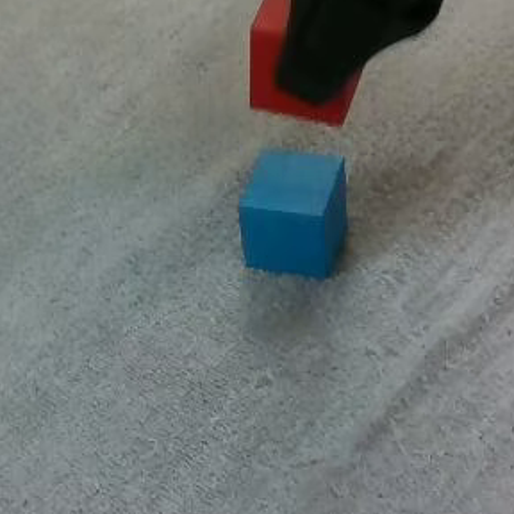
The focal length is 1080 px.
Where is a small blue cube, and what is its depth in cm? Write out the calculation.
Position in the image: (291, 215)
Edges: (293, 150), (293, 273)
Apparent size = 273 − 150 = 123 px
Physical size ≈ 5.5 cm
Depth = focal length × physical size ÷ apparent size = 1080 × 5.5 ÷ 123 = 48.3 cm
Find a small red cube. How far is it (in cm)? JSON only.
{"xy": [273, 40], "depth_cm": 39.7}
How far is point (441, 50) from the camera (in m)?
0.583
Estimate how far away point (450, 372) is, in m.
0.452
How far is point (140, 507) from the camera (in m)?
0.433
